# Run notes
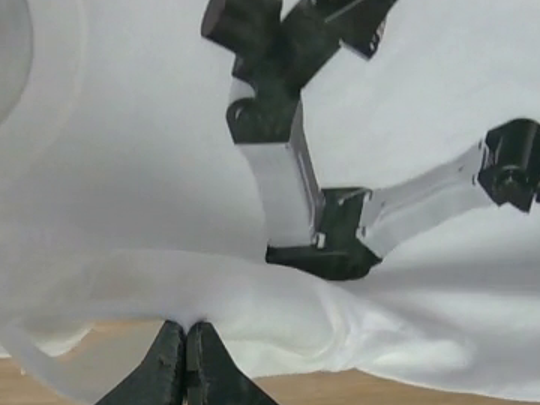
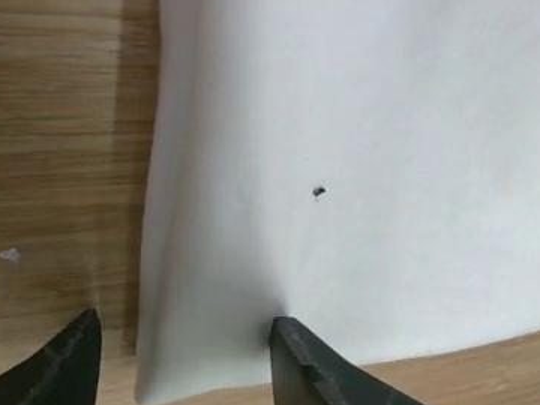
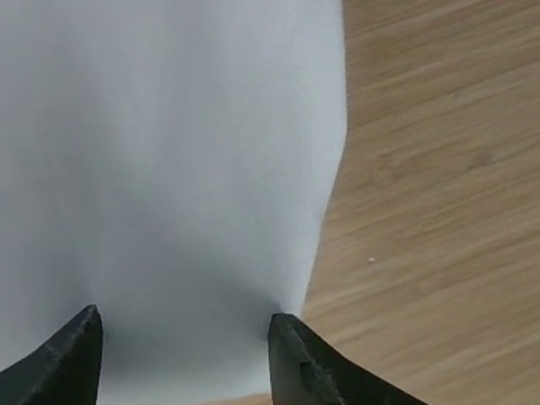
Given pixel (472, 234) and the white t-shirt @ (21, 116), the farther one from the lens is pixel (472, 234).
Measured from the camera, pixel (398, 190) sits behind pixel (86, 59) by 4.2 cm.
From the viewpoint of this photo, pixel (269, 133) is 17.8 cm away.
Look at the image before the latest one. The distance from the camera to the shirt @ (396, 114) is 15.5 cm.
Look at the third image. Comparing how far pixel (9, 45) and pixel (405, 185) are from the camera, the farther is pixel (405, 185).
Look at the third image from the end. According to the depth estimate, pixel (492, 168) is 41.2 cm from the camera.
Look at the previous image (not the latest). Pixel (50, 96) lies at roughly 12.0 cm from the camera.
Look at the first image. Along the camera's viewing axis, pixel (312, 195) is 36.6 cm out.
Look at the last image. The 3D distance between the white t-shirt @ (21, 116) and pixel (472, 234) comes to 15.4 cm.
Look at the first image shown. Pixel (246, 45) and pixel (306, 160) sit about 7.5 cm from each other.
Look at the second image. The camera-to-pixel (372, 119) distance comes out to 15.2 cm.
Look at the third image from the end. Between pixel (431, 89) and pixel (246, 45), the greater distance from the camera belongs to pixel (431, 89).
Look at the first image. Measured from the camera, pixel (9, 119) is 29.2 cm away.
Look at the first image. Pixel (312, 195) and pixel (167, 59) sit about 11.9 cm from each other.
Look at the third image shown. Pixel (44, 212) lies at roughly 16.6 cm from the camera.
